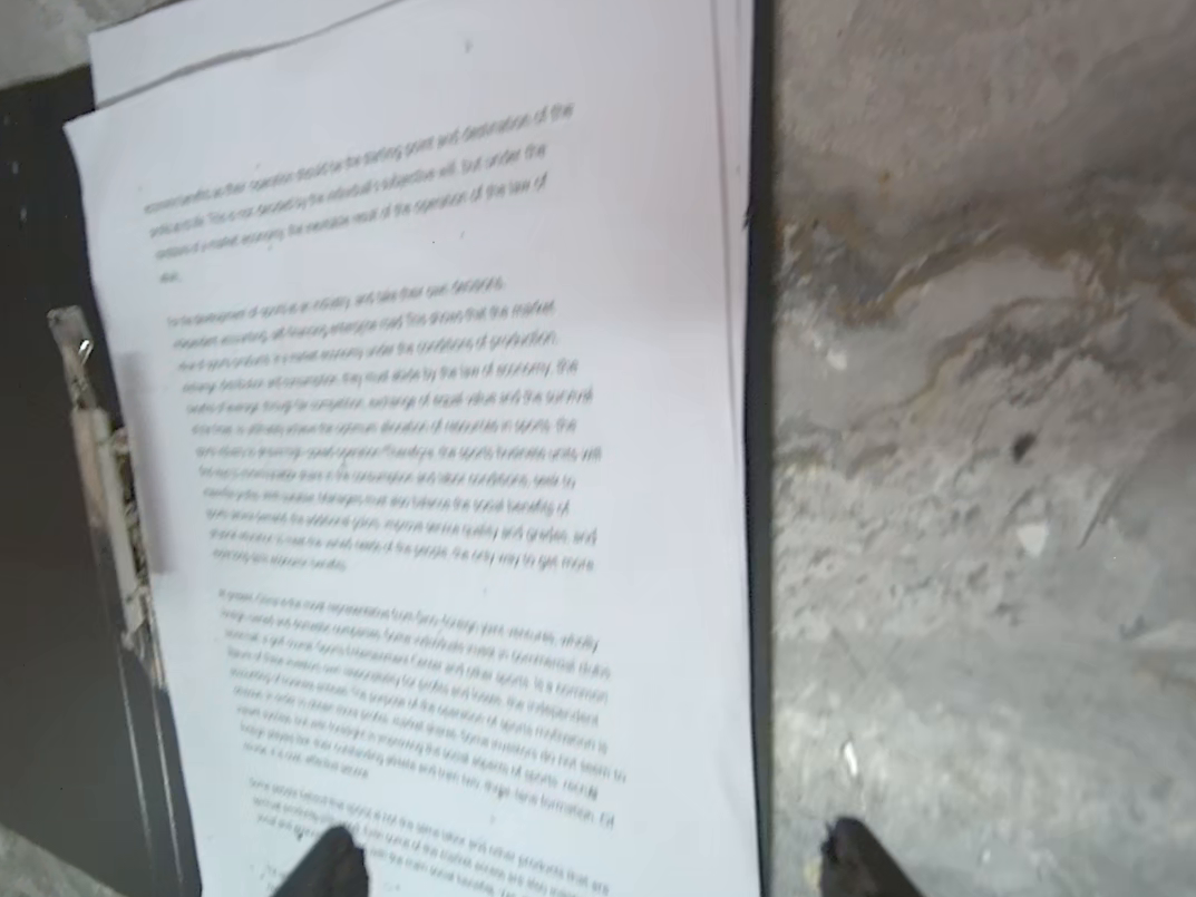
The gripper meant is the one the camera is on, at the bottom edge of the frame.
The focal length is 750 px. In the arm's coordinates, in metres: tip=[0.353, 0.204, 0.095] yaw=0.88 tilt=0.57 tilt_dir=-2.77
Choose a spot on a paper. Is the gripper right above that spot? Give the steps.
Paper: pixel (406, 220)
Spot straight below the gripper: (760, 618)
Offset right in the picture ≈ -0.093 m
Offset up in the picture ≈ 0.081 m
Picture right, in the arm's axes = (cos(yaw), sin(yaw)) = (cos(0.88), sin(0.88)) = (0.637, 0.771)
Picture up, in the arm's axes = (-sin(yaw), cos(yaw)) = (-0.771, 0.637)
Move = offset right × picture right + offset up × picture up = -0.093 × (0.637, 0.771) + 0.081 × (-0.771, 0.637) = (-0.122, -0.020) m
Target = tip + move = (0.353, 0.204) + (-0.122, -0.020) = (0.231, 0.184) m
Distance to move = √((-0.122)² + (-0.020)²) = 0.124 m
Lined up (within 0.02 m)? 0.124 ≥ 0.02, so no
